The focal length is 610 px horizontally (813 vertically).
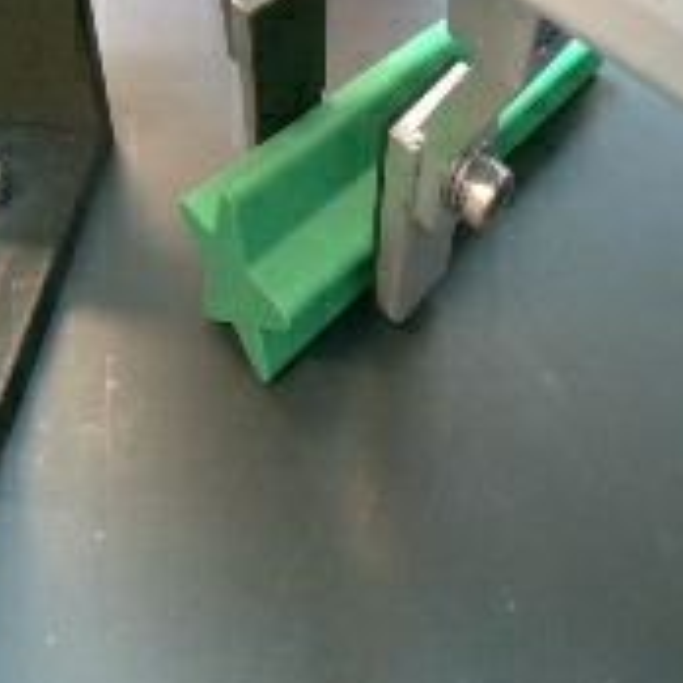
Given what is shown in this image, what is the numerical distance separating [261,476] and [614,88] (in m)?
0.160

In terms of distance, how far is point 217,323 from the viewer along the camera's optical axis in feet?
0.474

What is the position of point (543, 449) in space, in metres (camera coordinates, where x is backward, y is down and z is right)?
(-0.135, 0.018, 0.044)

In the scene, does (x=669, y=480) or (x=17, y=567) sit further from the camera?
(x=669, y=480)

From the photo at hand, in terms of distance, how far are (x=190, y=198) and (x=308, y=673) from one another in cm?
8.2

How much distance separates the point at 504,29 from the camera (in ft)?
0.351

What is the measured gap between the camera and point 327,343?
0.144m

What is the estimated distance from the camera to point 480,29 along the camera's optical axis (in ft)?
0.362

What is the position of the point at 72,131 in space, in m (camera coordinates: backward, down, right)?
(-0.164, -0.043, -0.074)

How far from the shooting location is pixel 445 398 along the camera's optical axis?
0.140 metres

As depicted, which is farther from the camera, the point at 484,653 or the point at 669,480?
the point at 669,480

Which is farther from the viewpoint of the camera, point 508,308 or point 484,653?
point 508,308

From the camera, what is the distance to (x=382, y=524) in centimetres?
12.4

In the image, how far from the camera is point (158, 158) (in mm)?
172

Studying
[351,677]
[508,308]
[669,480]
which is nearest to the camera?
[351,677]

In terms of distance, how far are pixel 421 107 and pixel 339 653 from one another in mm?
77

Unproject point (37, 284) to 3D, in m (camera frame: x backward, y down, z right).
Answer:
(-0.137, -0.010, -0.070)

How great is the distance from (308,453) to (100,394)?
0.047 meters

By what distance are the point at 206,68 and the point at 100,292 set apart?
3.01 inches

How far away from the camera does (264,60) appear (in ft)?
0.453

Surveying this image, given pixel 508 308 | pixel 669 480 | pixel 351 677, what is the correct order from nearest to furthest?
pixel 351 677, pixel 669 480, pixel 508 308

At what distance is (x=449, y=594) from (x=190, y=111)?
0.129 meters

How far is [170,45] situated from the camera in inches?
7.87
